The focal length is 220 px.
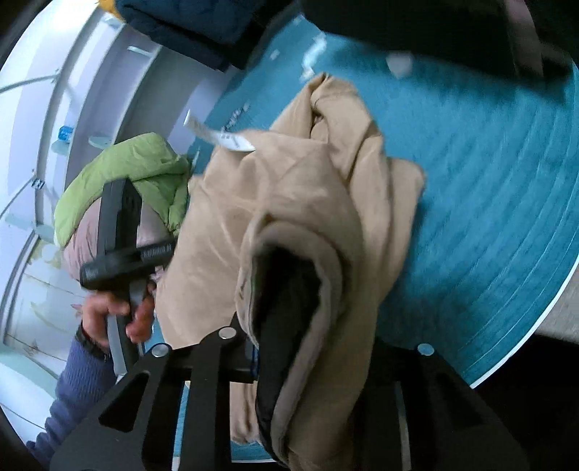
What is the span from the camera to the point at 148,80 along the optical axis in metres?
0.596

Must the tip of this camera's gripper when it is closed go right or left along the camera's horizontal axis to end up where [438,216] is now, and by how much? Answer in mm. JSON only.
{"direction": "right", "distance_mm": 127}

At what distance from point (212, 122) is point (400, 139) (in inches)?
26.40

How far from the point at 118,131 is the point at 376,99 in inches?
39.23

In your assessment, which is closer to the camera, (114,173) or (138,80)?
(114,173)

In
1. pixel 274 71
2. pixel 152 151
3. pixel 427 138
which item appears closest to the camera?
pixel 427 138

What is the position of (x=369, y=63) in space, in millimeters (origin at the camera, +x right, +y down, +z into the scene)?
(119, -263, 249)

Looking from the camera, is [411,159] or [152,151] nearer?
[411,159]

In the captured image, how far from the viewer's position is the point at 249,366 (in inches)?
2.66

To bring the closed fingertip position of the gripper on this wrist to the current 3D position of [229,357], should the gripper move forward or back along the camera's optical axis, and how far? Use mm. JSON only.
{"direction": "back", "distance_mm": 58}

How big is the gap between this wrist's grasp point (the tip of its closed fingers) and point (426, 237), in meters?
0.128

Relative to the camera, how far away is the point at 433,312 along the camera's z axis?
5.89 inches

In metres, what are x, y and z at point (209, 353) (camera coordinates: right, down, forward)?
(-0.029, 0.042, 0.067)

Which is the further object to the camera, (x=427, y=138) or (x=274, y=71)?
(x=274, y=71)

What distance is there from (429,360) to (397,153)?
0.205 meters

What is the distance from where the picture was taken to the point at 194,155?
0.718 metres

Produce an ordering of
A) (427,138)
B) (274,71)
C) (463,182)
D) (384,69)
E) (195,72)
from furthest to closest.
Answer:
(195,72) > (274,71) > (384,69) > (427,138) > (463,182)

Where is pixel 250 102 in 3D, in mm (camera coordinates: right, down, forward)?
(-105, -342, 491)

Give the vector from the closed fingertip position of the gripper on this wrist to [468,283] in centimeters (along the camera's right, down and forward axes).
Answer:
(14.1, 0.1, 0.4)

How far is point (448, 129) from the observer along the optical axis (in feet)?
0.532

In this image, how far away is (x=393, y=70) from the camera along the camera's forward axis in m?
0.217

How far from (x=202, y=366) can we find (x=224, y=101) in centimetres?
81.1

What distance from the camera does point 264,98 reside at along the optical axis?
1.459ft

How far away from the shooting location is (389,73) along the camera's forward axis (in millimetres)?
222

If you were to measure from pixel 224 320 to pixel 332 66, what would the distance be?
414mm

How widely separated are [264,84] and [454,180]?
0.506m

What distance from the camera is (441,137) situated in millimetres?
168
